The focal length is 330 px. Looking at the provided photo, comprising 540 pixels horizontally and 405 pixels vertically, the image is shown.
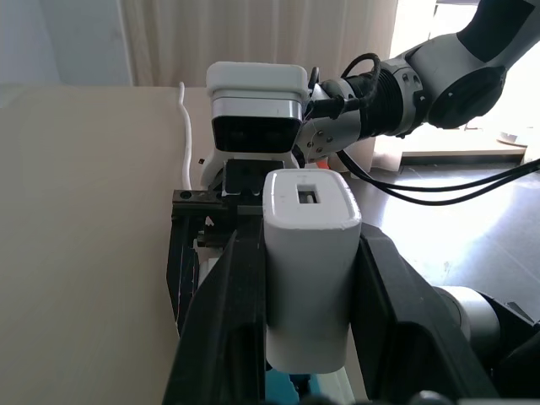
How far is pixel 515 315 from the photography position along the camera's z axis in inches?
12.21

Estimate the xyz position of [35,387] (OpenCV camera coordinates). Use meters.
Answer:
(-0.110, 0.086, 0.154)

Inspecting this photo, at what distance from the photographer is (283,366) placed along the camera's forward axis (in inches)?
3.55

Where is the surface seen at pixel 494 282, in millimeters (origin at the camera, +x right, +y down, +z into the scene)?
(767, 265, 1133)

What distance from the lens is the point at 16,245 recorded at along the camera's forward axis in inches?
9.40

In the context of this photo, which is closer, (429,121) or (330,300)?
(330,300)

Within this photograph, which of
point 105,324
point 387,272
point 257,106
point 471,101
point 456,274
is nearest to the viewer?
point 387,272

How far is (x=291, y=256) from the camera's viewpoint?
0.249 feet

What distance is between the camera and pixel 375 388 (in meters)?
0.07

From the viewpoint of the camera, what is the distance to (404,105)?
0.28 metres

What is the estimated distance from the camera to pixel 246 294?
65 millimetres

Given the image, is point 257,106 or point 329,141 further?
point 329,141

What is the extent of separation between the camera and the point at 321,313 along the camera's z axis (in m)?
0.08

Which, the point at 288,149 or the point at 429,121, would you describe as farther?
the point at 429,121

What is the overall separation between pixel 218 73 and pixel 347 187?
0.288 feet

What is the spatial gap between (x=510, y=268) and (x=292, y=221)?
1429mm

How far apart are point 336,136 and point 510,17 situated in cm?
14.8

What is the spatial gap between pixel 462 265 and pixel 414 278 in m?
1.34

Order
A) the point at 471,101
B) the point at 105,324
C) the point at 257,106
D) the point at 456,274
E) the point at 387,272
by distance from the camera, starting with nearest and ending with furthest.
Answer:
the point at 387,272
the point at 257,106
the point at 105,324
the point at 471,101
the point at 456,274

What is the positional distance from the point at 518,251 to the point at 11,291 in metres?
1.56

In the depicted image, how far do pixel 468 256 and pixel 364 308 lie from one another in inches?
54.84

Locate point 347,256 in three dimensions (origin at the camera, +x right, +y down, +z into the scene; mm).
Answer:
(17, 12, 76)

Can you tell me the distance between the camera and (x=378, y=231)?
0.09 m
